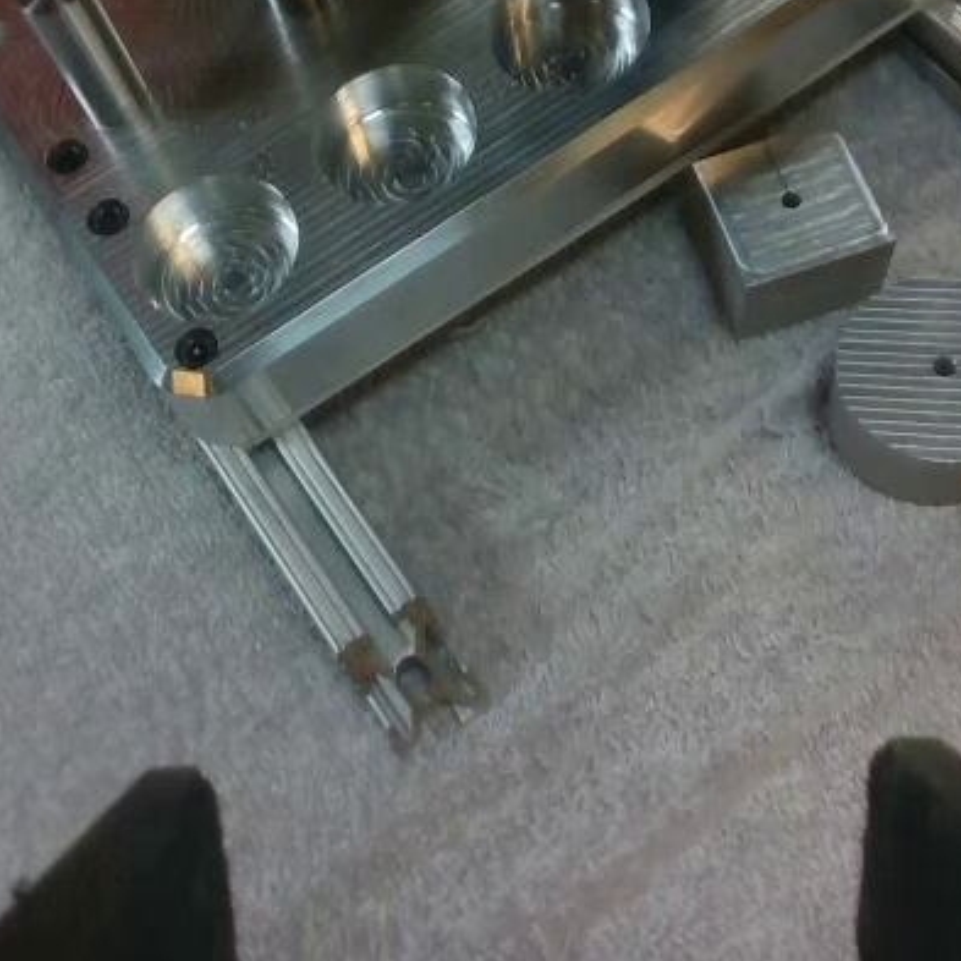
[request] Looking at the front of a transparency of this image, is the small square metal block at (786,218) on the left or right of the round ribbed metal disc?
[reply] left
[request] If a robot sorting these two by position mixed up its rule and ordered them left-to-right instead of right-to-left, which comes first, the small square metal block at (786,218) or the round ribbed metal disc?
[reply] the small square metal block
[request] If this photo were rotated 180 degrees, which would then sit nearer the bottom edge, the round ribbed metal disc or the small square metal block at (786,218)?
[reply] the small square metal block
